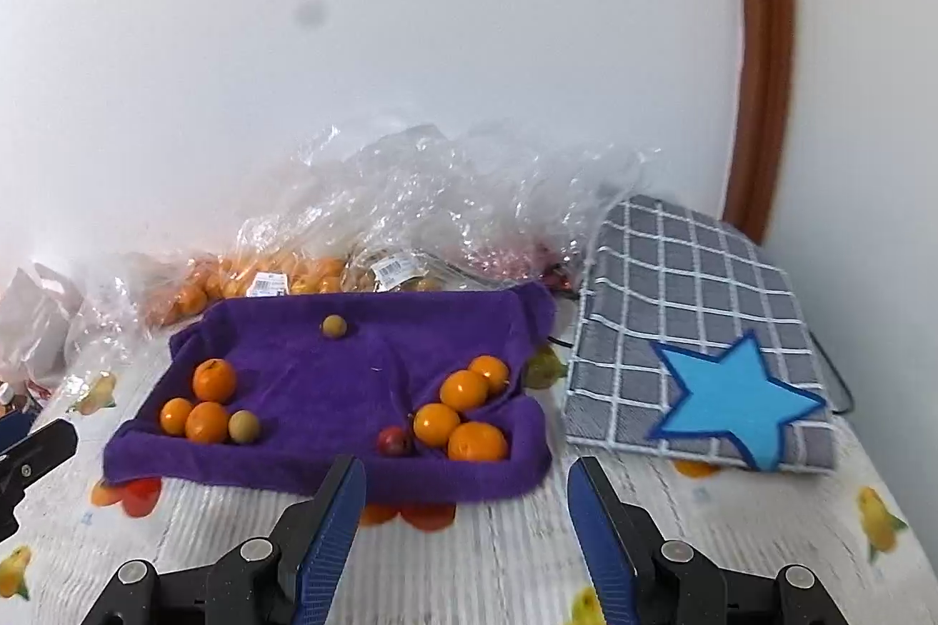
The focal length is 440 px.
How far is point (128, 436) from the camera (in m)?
0.289
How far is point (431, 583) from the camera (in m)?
0.241
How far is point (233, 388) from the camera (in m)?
0.364
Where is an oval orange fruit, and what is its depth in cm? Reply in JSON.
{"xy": [476, 438], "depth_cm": 28.8}
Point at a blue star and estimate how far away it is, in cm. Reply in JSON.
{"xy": [734, 400], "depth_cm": 30.7}
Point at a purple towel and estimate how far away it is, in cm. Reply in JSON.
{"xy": [321, 396], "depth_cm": 36.9}
